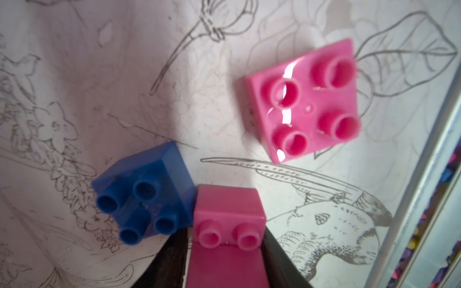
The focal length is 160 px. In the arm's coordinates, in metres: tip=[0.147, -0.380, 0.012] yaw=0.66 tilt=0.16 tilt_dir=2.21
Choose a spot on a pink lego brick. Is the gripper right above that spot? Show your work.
Pink lego brick: pixel (229, 216)
Spot straight below the gripper: (223, 230)
Offset right in the image ≈ 0.004 m
Offset up in the image ≈ 0.026 m
Image right, in the arm's axes = (cos(yaw), sin(yaw)) = (cos(0.66), sin(0.66)) = (0.790, 0.613)
Image up, in the arm's axes = (-sin(yaw), cos(yaw)) = (-0.613, 0.790)
Move = offset right × image right + offset up × image up = 0.004 × (0.790, 0.613) + 0.026 × (-0.613, 0.790) = (-0.013, 0.023) m
Target = tip + move = (0.147, -0.380) + (-0.013, 0.023) = (0.134, -0.357) m
Distance to move = √((-0.013)² + 0.023²) = 0.026 m
Lined up (within 0.02 m)? 0.026 ≥ 0.02, so no
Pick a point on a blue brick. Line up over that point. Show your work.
Blue brick: pixel (144, 189)
Spot straight below the gripper: (223, 230)
Offset right in the image ≈ -0.031 m
Offset up in the image ≈ 0.040 m
Image right, in the arm's axes = (cos(yaw), sin(yaw)) = (cos(0.66), sin(0.66)) = (0.790, 0.613)
Image up, in the arm's axes = (-sin(yaw), cos(yaw)) = (-0.613, 0.790)
Move = offset right × image right + offset up × image up = -0.031 × (0.790, 0.613) + 0.040 × (-0.613, 0.790) = (-0.049, 0.013) m
Target = tip + move = (0.147, -0.380) + (-0.049, 0.013) = (0.098, -0.367) m
Distance to move = √((-0.049)² + 0.013²) = 0.051 m
Lined up before the move (within 0.02 m)? 0.051 ≥ 0.02, so no
